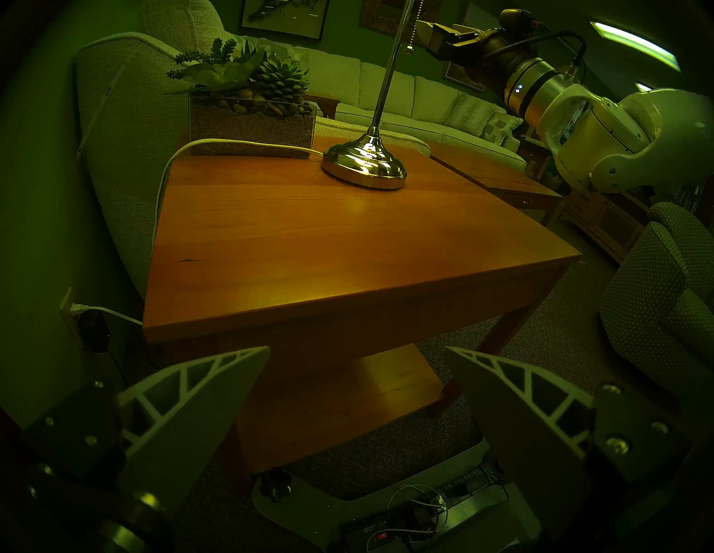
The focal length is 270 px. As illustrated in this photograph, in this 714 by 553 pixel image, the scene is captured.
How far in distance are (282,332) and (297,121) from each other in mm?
369

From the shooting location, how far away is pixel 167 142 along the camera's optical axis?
545 millimetres

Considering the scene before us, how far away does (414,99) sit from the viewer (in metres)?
2.740

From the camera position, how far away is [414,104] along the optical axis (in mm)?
2767

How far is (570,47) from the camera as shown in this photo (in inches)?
110.18

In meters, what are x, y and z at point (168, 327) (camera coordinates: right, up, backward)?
(-0.124, -0.032, -0.166)

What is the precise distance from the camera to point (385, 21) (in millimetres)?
2366

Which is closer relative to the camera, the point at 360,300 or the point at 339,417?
the point at 360,300

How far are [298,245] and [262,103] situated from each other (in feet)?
0.930

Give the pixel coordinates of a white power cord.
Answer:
[179,152]

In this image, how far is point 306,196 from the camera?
13.78 inches

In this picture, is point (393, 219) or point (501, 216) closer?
point (393, 219)

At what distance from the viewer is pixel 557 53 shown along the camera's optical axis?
2.859 metres

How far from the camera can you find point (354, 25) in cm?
231.7

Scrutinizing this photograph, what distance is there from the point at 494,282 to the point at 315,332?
237 millimetres

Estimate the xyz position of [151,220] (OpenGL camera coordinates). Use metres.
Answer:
(-0.533, 0.150, -0.643)

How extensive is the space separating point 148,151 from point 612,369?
7.326 ft

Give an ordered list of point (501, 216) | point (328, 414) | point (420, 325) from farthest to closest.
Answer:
point (328, 414) > point (501, 216) > point (420, 325)
